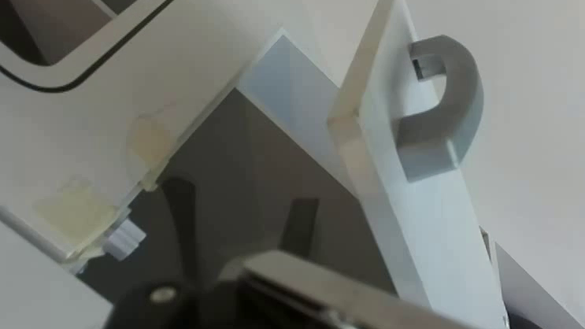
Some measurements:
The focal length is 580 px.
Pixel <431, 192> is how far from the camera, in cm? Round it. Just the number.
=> 21
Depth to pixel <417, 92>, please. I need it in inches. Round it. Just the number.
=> 10
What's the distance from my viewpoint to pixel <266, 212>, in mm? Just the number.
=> 378
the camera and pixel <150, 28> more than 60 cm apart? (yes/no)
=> no
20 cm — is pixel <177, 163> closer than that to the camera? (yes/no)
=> no
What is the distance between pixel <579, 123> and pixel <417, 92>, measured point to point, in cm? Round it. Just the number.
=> 30
